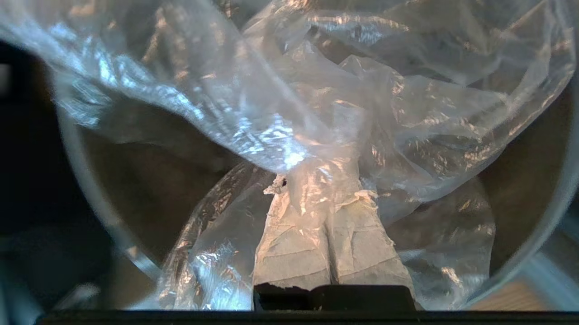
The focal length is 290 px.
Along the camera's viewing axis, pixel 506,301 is 47.7 cm out.
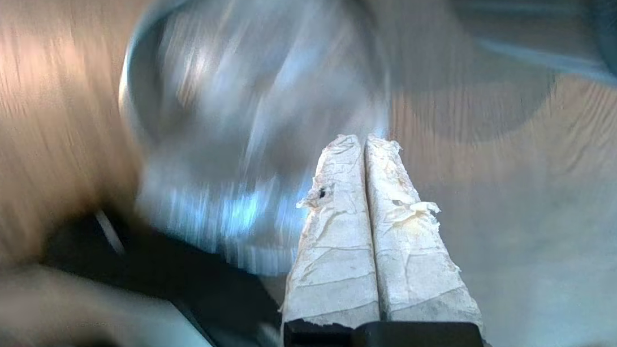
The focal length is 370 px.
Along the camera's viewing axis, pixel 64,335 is 47.7 cm out.
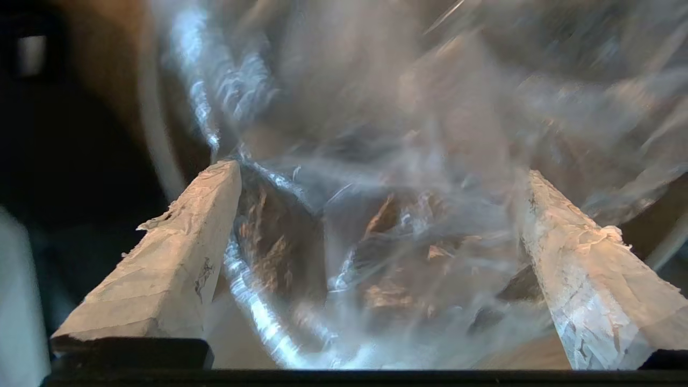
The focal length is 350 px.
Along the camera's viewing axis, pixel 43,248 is 30.2 cm out.
